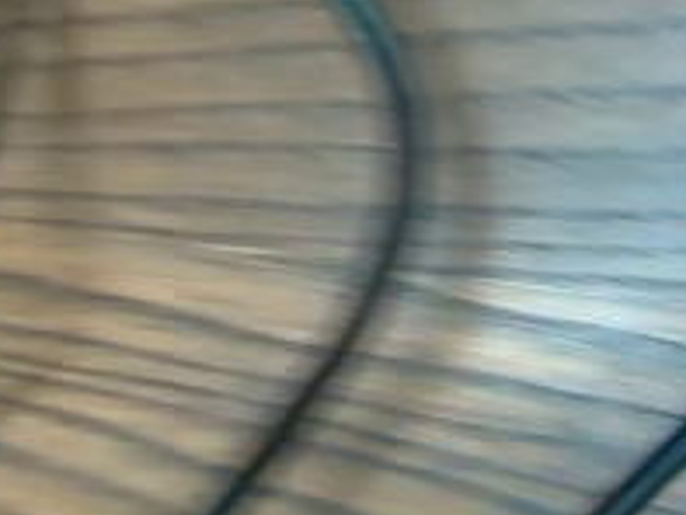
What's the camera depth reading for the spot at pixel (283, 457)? ~17.9cm
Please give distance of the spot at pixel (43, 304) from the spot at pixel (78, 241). ~1.3cm
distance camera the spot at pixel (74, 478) ~19.4cm
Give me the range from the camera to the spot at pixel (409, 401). ~17.2cm
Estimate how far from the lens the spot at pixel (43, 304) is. ~19.8cm
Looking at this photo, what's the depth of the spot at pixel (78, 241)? ~19.6cm
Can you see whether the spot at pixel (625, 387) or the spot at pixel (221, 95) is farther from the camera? the spot at pixel (221, 95)
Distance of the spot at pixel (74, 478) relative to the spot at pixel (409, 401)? ~6.2cm
